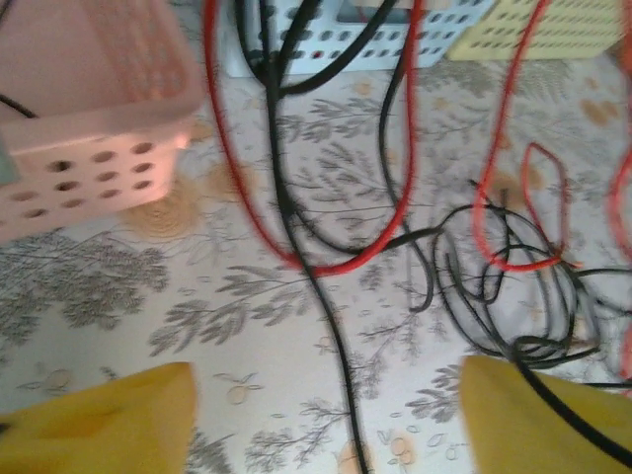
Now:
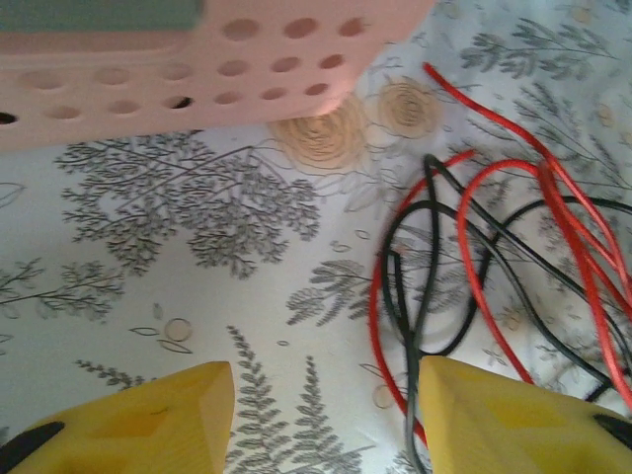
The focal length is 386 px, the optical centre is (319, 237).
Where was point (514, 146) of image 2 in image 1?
[322, 191]
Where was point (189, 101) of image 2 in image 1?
[42, 211]
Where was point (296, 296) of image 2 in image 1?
[155, 334]
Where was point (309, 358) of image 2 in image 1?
hidden
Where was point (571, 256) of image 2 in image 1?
[379, 262]
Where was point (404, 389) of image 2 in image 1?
[253, 386]
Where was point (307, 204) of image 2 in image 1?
[157, 265]
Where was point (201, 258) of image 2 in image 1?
[73, 321]
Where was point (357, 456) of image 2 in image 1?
[220, 444]
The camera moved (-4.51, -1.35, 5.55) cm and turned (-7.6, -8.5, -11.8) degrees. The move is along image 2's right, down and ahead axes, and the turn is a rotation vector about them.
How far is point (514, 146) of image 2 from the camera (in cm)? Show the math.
In image 1: (322, 191)
Lens distortion: small
With the camera's turn undone = (322, 191) rotated by (7.6, 8.5, 11.8) degrees = (395, 145)
Shift in x = 395 - 514 = -119 px
Pixels from centre = 395 - 319 = 76 px
Depth = (focal length * move right - pixels from centre * move ahead) / shift = (386 * (-4.51) - 76 * 5.55) / (-119) = (-1740.86 - 421.8) / (-119) = -2162.66 / (-119) = 18.2 cm
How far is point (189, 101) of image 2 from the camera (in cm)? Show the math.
In image 1: (42, 211)
Lens distortion: small
With the camera's turn undone = (42, 211) rotated by (7.6, 8.5, 11.8) degrees = (130, 116)
Shift in x = 130 - 189 = -59 px
Pixels from centre = 130 - 319 = -189 px
Depth = (focal length * move right - pixels from centre * move ahead) / shift = (386 * (-4.51) - (-189) * 5.55) / (-59) = (-1740.86 - (-1048.95)) / (-59) = -691.91 / (-59) = 11.7 cm
